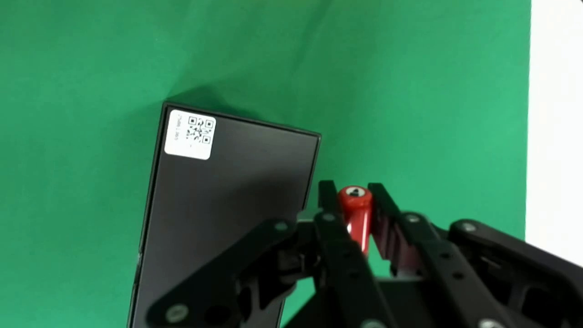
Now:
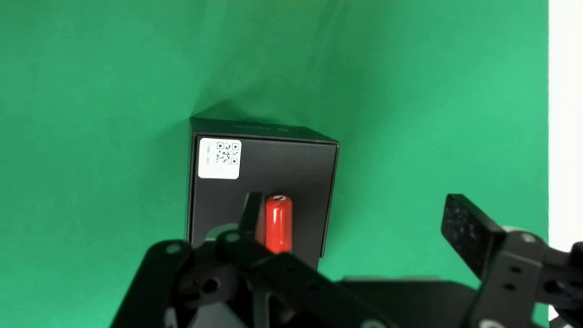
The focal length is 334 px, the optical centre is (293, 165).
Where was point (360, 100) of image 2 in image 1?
[345, 104]
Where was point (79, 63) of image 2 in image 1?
[49, 25]
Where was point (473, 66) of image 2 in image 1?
[458, 85]
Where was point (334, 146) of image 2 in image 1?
[315, 137]
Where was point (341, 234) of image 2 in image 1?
hidden
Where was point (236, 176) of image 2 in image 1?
[206, 156]
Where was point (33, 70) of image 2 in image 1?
out of view
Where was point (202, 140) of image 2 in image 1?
[173, 112]
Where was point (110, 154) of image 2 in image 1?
[71, 128]
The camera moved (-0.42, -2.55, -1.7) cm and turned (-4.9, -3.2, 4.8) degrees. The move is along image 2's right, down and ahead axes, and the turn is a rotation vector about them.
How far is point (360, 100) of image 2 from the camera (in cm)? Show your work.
Same point in image 1: (345, 104)
Lens distortion: small
Without the rotation = (345, 104) rotated by (4.9, 3.2, -4.8) degrees = (359, 68)
Parallax in y = 68 - 100 = -32 px
Pixels from centre = 68 - 165 = -97 px
Depth = (focal length · move down - pixels from centre · move ahead) / parallax = (334 · (-2.55) - (-97) · (-1.7)) / (-32) = (-851.7 - 164.9) / (-32) = -1016.6 / (-32) = 31.8 cm
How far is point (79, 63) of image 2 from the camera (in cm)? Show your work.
Same point in image 1: (49, 25)
Lens distortion: small
Without the rotation = (49, 25) rotated by (4.9, 3.2, -4.8) degrees = (56, 17)
Parallax in y = 17 - 63 = -46 px
Pixels from centre = 17 - 165 = -148 px
Depth = (focal length · move down - pixels from centre · move ahead) / parallax = (334 · (-2.55) - (-148) · (-1.7)) / (-46) = (-851.7 - 251.6) / (-46) = -1103.3 / (-46) = 24.0 cm
